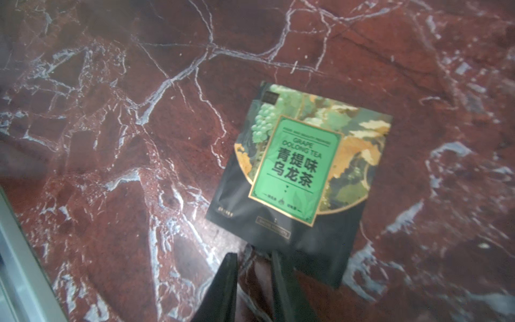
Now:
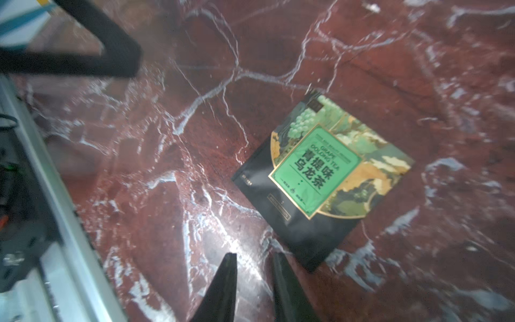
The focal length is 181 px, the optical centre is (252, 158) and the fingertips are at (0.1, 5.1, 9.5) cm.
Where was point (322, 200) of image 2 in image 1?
[317, 198]
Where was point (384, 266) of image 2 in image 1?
[386, 270]
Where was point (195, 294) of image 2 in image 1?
[164, 316]
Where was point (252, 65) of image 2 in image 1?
[229, 41]
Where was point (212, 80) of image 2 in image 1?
[182, 59]
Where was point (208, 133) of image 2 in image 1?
[178, 122]
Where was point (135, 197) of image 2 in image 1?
[91, 202]
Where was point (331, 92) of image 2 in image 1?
[321, 70]
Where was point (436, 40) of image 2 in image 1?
[437, 9]
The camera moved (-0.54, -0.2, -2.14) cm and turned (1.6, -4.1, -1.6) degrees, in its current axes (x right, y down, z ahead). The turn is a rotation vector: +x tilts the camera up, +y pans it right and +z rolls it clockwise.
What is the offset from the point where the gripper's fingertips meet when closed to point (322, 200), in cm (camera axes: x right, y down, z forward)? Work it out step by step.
Match in image 1: (317, 198)
Lens distortion: small
Without the rotation = (317, 198) rotated by (-1.6, 4.1, 1.6) degrees = (331, 207)
Shift in x = 331 - 322 = 9 px, too small to triangulate
Depth ≈ 11.8 cm
Right of the camera ≈ 4.5 cm
Down from the camera ≈ 2.5 cm
Offset = (right, down, depth) - fingertips = (4.5, 2.5, 11.8) - (0.1, 5.1, 9.5) = (4.4, -2.6, 2.3) cm
Between the fingers? no
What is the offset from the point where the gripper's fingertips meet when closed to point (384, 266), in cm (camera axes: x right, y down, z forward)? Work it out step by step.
Match in image 1: (386, 270)
Lens distortion: small
Without the rotation = (386, 270) rotated by (-1.6, 4.1, 1.6) degrees = (406, 288)
Shift in x = 406 - 384 = 22 px
Pixels from centre = 406 - 252 = 154 px
Depth = (focal length × move right - pixels from centre × move ahead) / shift = (181 × (-0.54) - 154 × (-2.14)) / 22 = (-97.74 - (-329.56)) / 22 = 231.82 / 22 = 10.5 cm
Right of the camera ≈ 7.7 cm
Down from the camera ≈ 5.8 cm
Offset = (right, down, depth) - fingertips = (7.7, 5.8, 10.5) - (0.1, 5.1, 9.5) = (7.6, 0.7, 1.0) cm
Between the fingers? no
